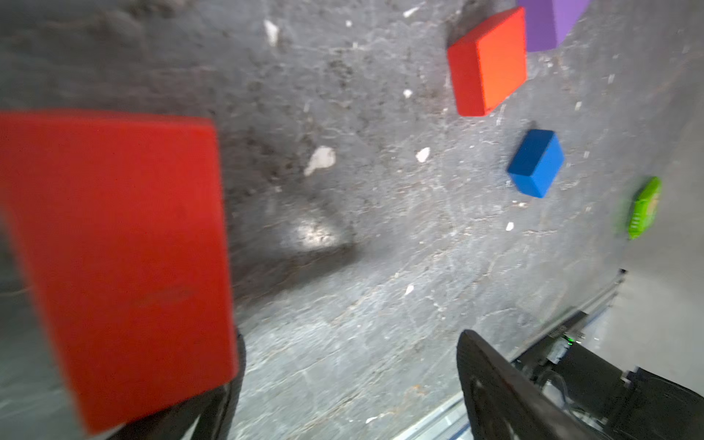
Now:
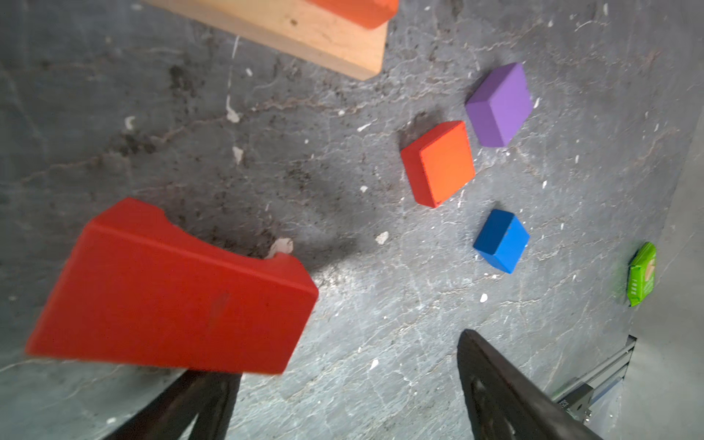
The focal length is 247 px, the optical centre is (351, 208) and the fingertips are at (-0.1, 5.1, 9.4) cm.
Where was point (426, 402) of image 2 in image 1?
[452, 326]
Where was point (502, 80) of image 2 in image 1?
out of view
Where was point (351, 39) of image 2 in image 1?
out of view
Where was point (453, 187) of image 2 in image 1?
[503, 94]
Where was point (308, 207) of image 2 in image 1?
[350, 111]
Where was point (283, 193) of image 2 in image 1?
[323, 90]
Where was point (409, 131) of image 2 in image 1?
[457, 23]
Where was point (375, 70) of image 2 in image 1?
out of view
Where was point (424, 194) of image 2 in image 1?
[472, 101]
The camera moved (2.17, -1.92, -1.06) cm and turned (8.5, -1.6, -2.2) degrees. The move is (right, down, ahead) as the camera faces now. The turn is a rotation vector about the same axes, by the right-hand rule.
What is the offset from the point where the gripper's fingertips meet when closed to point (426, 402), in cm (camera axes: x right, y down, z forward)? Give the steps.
Match in image 1: (452, 326)
Lens distortion: small
Corrected for the turn = (452, 326) rotated by (-8.5, 1.6, 2.2) degrees = (464, 381)
Disparity in x = 464 - 426 = 38 px
Pixels from centre = 464 - 351 = 113 px
Depth = (focal length * move right - pixels from centre * move ahead) / disparity = (247 * 2.17 - 113 * (-1.06)) / 38 = (535.99 - (-119.78)) / 38 = 655.77 / 38 = 17.3 cm
Right of the camera ≈ 5.2 cm
Down from the camera ≈ 12.8 cm
From the fingertips = (right, down, depth) - fingertips = (5.2, 12.8, 17.3) - (-0.1, 5.1, 9.4) = (5.3, 7.7, 7.9) cm
Is that point where the fingertips would close? no
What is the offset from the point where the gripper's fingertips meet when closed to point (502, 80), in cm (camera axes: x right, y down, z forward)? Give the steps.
Match in image 1: out of view, so can't triangulate
Depth ≈ 12.8 cm
Right of the camera ≈ 7.8 cm
Down from the camera ≈ -6.2 cm
From the fingertips = (right, down, depth) - fingertips = (7.8, -6.2, 12.8) - (-0.1, 5.1, 9.4) = (7.9, -11.3, 3.4) cm
Is that point where the fingertips would close? no
